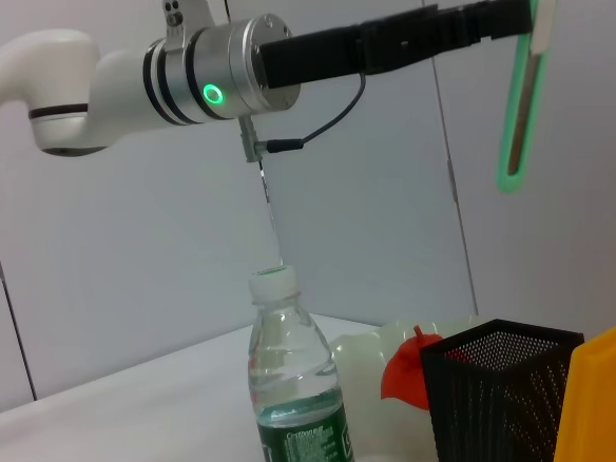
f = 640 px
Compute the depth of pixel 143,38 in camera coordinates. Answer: 93.1 cm
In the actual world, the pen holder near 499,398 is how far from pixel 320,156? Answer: 57.2 cm
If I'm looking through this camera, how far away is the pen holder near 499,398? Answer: 35.9 cm
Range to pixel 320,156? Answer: 88.8 cm
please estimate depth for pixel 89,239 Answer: 89.8 cm
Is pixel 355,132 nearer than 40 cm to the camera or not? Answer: no
